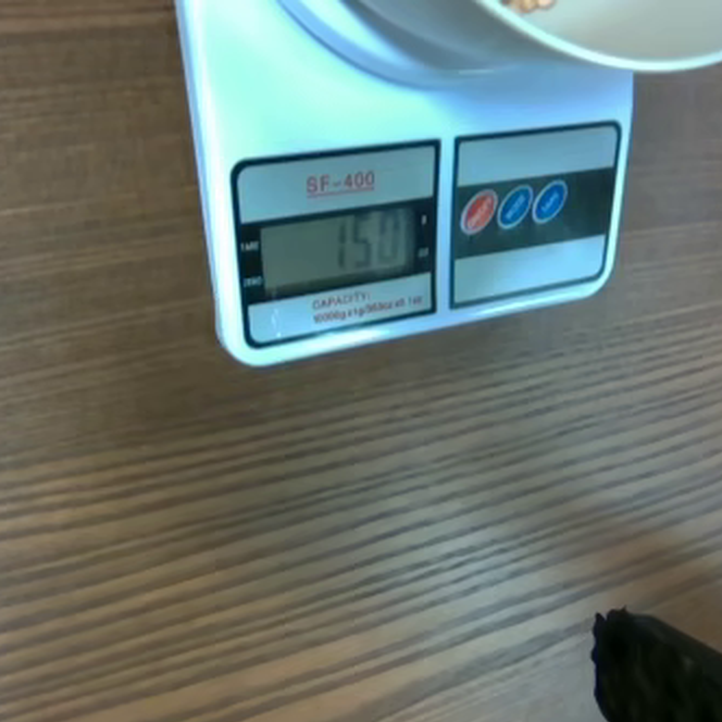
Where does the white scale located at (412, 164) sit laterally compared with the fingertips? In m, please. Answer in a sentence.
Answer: Lining my fingers up with the white scale located at (412, 164) takes a sideways move of 0.038 m to the right.
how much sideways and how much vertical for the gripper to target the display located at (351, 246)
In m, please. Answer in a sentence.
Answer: To aim the arm at the display located at (351, 246), jog it 0.020 m to the right and 0.017 m up.
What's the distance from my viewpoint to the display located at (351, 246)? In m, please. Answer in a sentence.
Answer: The scene depth at the display located at (351, 246) is 0.216 m.
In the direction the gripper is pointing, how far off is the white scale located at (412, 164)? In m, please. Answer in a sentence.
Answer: In the gripper's forward direction, the gap from the tips to the white scale located at (412, 164) measures 0.151 m.
